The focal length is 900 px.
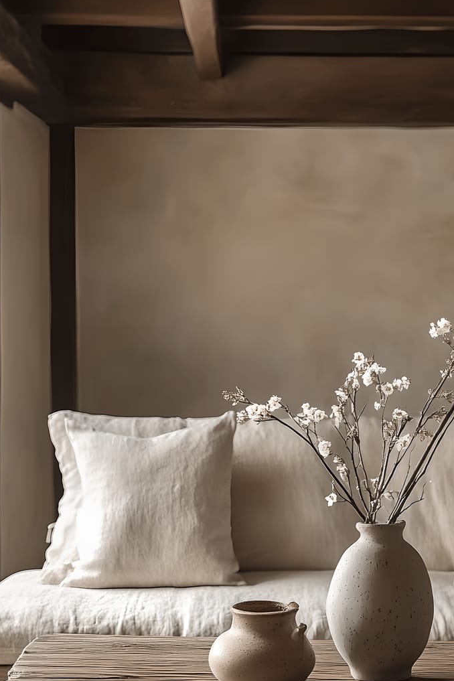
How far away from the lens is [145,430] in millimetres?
2907

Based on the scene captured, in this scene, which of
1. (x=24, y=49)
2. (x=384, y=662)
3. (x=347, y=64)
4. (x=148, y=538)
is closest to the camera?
(x=384, y=662)

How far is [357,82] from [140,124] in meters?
1.03

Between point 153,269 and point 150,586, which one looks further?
point 153,269

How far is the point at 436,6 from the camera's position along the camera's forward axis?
385cm

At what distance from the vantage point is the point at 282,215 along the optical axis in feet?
14.2

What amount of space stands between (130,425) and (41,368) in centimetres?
142

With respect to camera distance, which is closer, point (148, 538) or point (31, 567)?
point (148, 538)

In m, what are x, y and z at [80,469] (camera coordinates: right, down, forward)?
(-0.44, 0.39, 2.75)

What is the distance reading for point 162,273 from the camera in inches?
171

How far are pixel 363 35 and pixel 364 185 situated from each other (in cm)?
67

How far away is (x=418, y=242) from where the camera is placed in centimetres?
431

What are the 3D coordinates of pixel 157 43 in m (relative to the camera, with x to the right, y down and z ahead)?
(-0.32, -1.35, 4.23)

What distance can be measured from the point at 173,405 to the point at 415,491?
1707 mm

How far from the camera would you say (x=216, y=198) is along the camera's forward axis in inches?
171

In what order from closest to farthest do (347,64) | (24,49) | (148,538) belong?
(148,538)
(24,49)
(347,64)

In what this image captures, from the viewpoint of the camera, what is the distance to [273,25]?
152 inches

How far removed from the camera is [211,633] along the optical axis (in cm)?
233

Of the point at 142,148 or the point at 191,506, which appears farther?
the point at 142,148

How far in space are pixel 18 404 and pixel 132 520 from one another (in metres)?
1.50

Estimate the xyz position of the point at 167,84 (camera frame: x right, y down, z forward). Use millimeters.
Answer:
(-271, -1175, 4257)

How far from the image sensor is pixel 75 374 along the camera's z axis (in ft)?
14.2

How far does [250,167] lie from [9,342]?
4.65 ft
